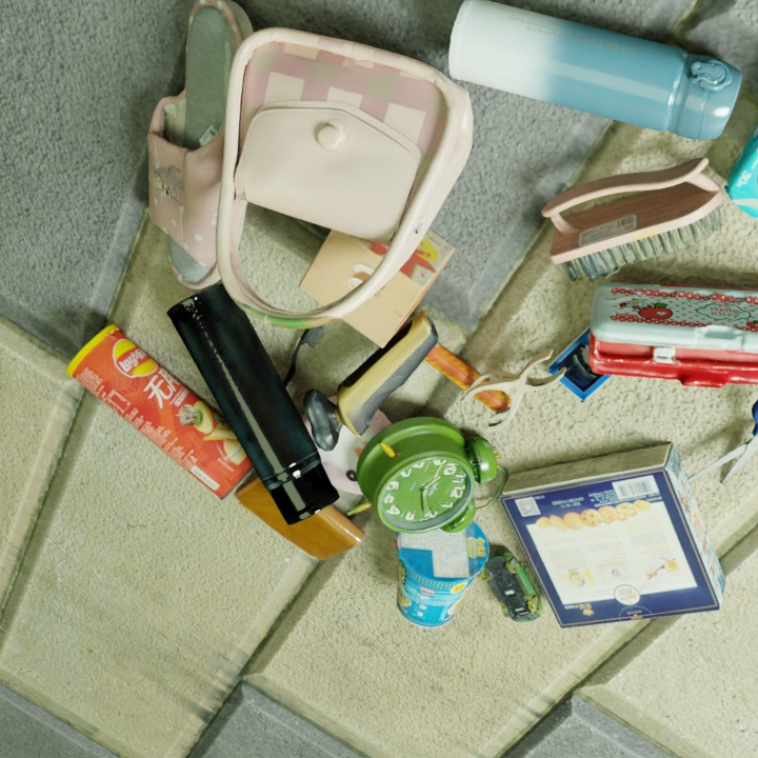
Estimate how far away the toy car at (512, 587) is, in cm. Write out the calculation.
Edge pixels: (491, 545), (534, 619)
Actual size parallel to the image plane ~ 9.4 cm
Size in the image = sqrt((534 - 491)**2 + (619 - 545)**2) = 86 px
Focal length ~ 970 px
Depth = focal length * actual size / size in the image = 970 * 9.4 / 86 = 106.0 cm
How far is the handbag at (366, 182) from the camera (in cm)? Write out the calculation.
Edge pixels: (305, 32), (305, 328)
Actual size parallel to the image plane ~ 23.8 cm
Size in the image = 328 - 32 = 296 px
Depth = focal length * actual size / size in the image = 970 * 23.8 / 296 = 78.0 cm
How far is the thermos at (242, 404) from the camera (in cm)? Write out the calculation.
Edge pixels: (195, 293), (316, 513)
Actual size parallel to the image plane ~ 25.3 cm
Size in the image = sqrt((316 - 195)**2 + (513 - 293)**2) = 251 px
Depth = focal length * actual size / size in the image = 970 * 25.3 / 251 = 97.8 cm
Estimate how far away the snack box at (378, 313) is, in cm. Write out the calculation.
Edge pixels: (430, 231), (358, 331)
Actual size parallel to the image plane ~ 11.1 cm
Size in the image = sqrt((430 - 358)**2 + (331 - 231)**2) = 123 px
Depth = focal length * actual size / size in the image = 970 * 11.1 / 123 = 87.5 cm
